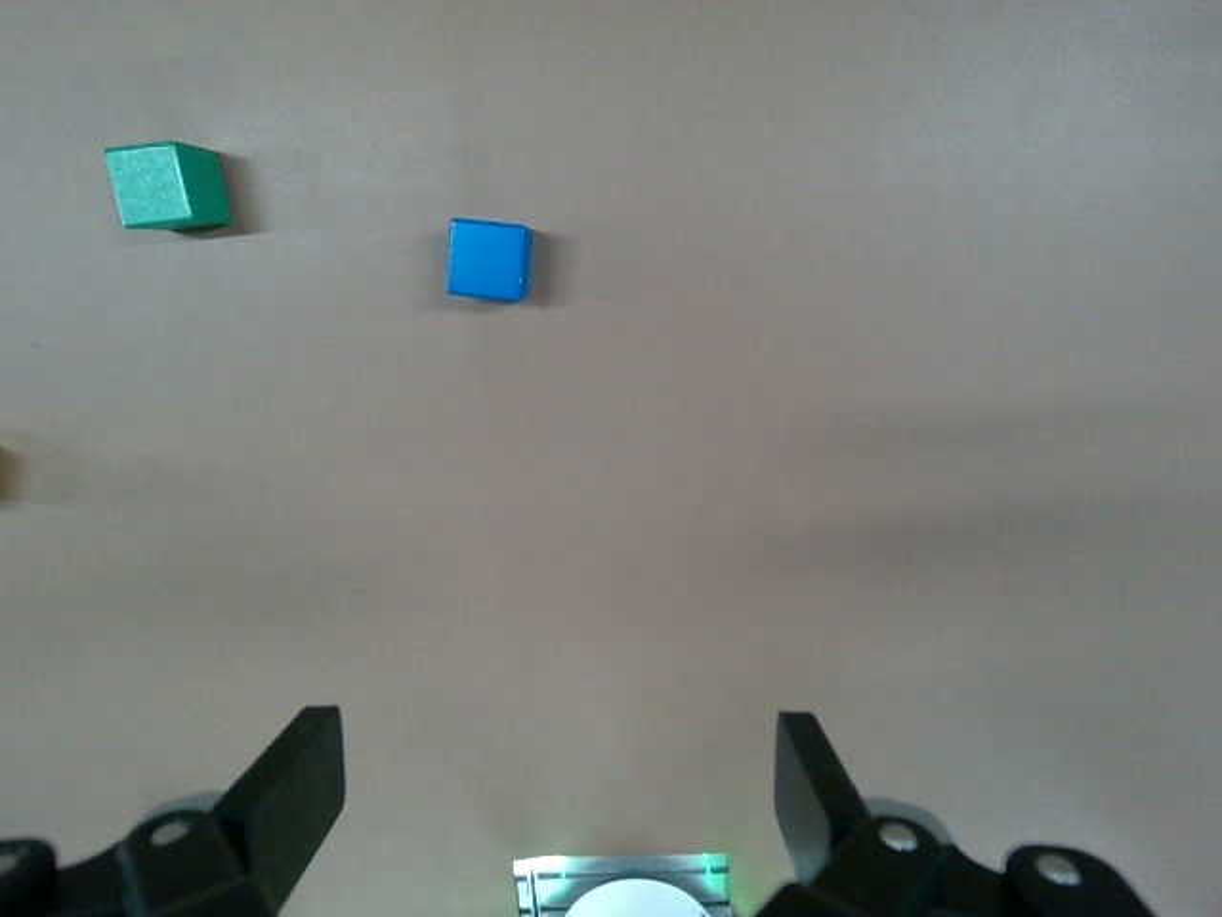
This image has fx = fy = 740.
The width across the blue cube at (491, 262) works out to 6 centimetres.
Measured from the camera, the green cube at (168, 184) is 48 centimetres away.
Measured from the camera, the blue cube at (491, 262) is 49 centimetres away.
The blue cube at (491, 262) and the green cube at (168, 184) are 22 centimetres apart.
